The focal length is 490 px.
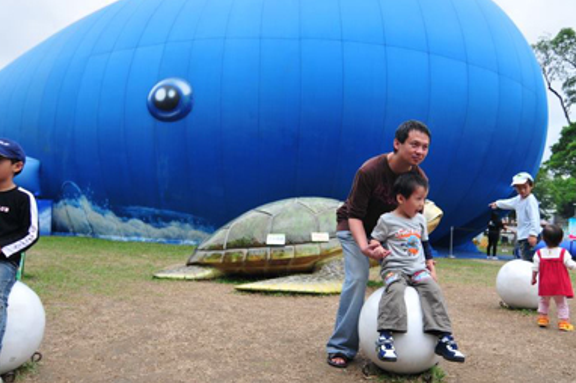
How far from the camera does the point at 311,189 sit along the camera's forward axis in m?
12.2

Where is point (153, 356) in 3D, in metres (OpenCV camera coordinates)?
(-1.05, 1.29, 4.00)

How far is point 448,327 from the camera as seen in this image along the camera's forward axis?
3256 mm

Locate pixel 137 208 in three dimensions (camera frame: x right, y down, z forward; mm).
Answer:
(-3985, 454, 13586)

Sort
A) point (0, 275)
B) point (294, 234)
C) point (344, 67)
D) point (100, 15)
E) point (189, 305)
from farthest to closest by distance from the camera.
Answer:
point (100, 15) → point (344, 67) → point (294, 234) → point (189, 305) → point (0, 275)

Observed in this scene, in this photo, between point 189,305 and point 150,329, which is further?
point 189,305

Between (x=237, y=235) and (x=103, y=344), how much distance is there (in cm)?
415

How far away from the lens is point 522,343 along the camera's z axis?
4564 mm

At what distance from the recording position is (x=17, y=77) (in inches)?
668

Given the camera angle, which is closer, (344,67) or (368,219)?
(368,219)

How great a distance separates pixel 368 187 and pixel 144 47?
1140 centimetres

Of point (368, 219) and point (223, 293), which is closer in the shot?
point (368, 219)

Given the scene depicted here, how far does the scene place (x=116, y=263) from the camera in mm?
9603

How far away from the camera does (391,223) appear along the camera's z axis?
138 inches

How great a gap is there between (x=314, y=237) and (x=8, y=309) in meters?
5.21

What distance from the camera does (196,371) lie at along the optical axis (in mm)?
3629

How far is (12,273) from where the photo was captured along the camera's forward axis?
135 inches

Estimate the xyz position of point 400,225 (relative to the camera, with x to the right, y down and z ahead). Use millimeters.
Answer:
(806, 241, 3492)

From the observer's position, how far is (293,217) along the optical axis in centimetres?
842

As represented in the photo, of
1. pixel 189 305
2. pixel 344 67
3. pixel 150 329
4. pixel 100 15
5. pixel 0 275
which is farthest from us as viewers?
pixel 100 15

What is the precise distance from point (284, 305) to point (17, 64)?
16.2m

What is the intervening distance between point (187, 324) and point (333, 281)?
3.02 m

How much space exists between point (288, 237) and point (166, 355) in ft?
13.8
